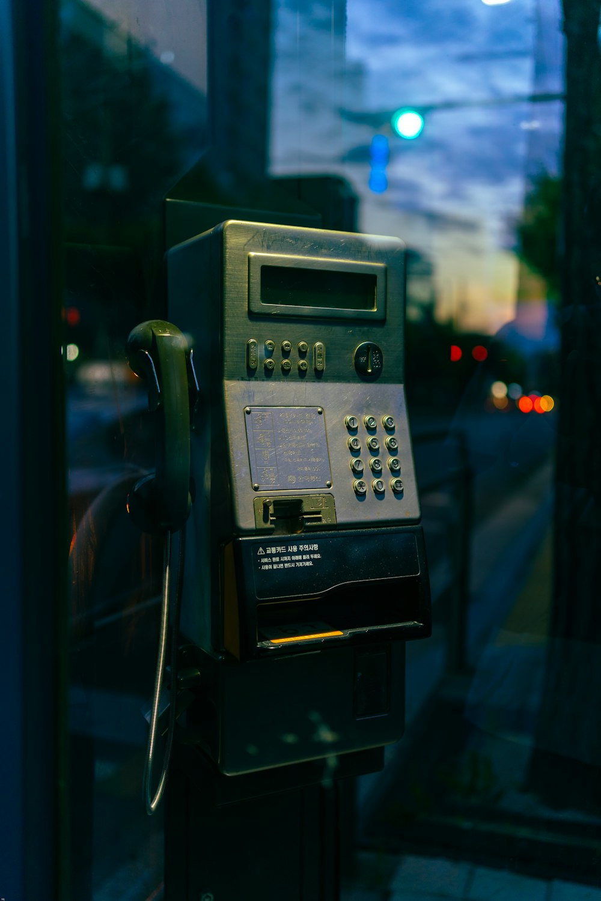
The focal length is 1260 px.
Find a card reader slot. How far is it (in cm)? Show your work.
Position in the image: (339, 614)
Opposite edges: (257, 629), (419, 602)
Size in pixels = √((419 - 257)² + (629 - 602)²) = 164 px
Physical size ≈ 16.4 cm
Distance from the camera = focal length · physical size / size in pixels = 1260 · 16.4 / 164 = 126.0 cm
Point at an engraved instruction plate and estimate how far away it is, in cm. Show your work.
Position in the image: (288, 448)
Opposite edges: (259, 406), (314, 488)
Size in pixels = √((314 - 259)² + (488 - 406)²) = 99 px
Physical size ≈ 9.3 cm
Distance from the camera = focal length · physical size / size in pixels = 1260 · 9.3 / 99 = 118.4 cm
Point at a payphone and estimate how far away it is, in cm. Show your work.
Position in the image: (297, 491)
Opposite edges: (288, 230), (302, 757)
Size in pixels = √((302 - 288)² + (757 - 230)²) = 527 px
Physical size ≈ 51.8 cm
Distance from the camera = focal length · physical size / size in pixels = 1260 · 51.8 / 527 = 123.8 cm
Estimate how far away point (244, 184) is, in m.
1.533
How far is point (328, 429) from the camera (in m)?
1.231
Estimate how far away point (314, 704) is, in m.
1.268
